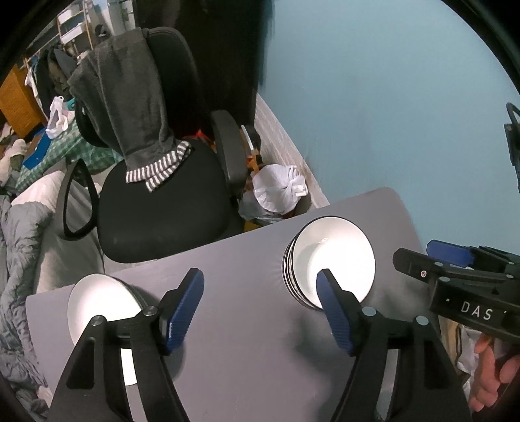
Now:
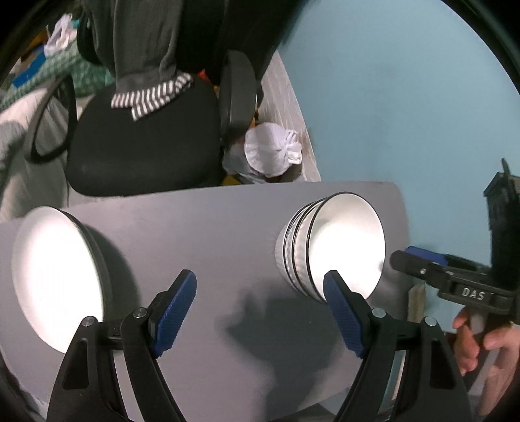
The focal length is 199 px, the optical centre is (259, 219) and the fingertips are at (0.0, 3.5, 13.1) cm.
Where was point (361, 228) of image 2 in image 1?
[349, 242]
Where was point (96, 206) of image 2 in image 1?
[134, 270]
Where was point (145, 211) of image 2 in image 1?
[174, 267]
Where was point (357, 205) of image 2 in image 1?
[338, 225]
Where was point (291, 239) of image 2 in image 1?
[289, 265]
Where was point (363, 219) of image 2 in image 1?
[346, 234]
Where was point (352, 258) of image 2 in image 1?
[348, 267]
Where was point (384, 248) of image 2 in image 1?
[371, 255]
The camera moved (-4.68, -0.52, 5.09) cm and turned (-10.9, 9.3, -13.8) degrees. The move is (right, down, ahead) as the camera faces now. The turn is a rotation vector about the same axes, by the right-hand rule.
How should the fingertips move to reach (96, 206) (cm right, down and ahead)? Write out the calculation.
In image 1: (134, 270)
Lens distortion: too large to triangulate
Estimated depth ≈ 19.1 cm
Right of the camera ≈ -20.7 cm
Down from the camera ≈ -1.6 cm
From the fingertips = (right, down, depth) − fingertips = (-20.7, -1.6, 19.1) − (0.0, 3.5, 13.1) = (-20.7, -5.1, 6.0) cm
Between the fingers? no
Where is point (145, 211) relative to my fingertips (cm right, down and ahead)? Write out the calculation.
In image 1: (174, 267)
Lens distortion: too large to triangulate
Estimated depth ≈ 21.1 cm
Right of the camera ≈ -13.6 cm
Down from the camera ≈ -0.9 cm
From the fingertips = (right, down, depth) − fingertips = (-13.6, -0.9, 21.1) − (0.0, 3.5, 13.1) = (-13.6, -4.4, 8.0) cm
Between the fingers? no
